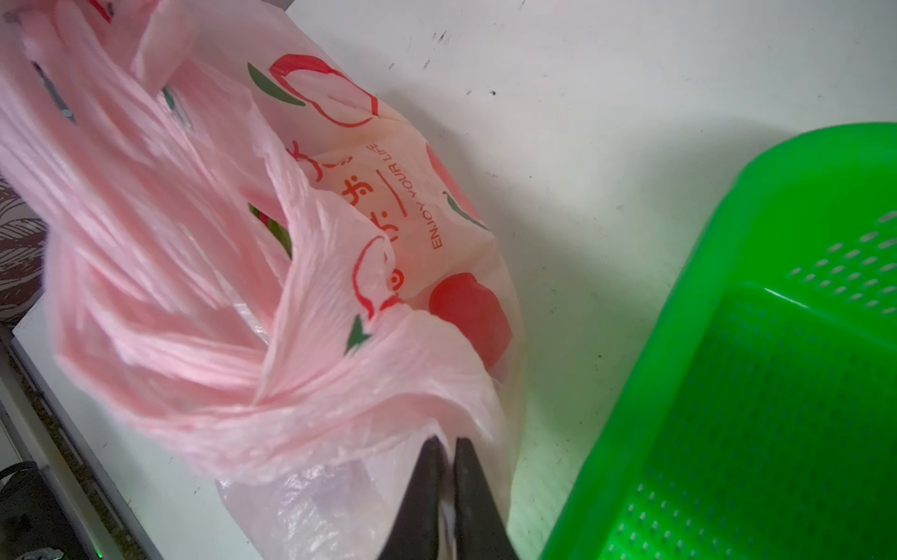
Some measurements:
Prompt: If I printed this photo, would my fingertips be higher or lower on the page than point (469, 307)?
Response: lower

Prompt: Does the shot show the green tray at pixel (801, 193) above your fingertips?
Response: yes

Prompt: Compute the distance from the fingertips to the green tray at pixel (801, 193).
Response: 7.5 in

